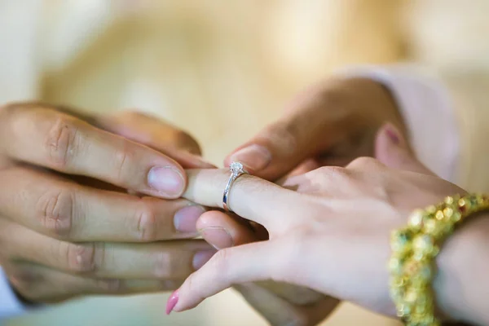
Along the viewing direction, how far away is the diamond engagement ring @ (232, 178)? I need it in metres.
around 0.341 m
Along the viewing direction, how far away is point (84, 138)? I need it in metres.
around 0.340 m
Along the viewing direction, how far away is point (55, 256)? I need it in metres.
around 0.364 m
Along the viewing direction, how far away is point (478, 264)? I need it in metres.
around 0.277 m
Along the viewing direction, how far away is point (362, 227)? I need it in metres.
around 0.293 m
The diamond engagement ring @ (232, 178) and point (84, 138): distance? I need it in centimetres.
around 7.4 cm
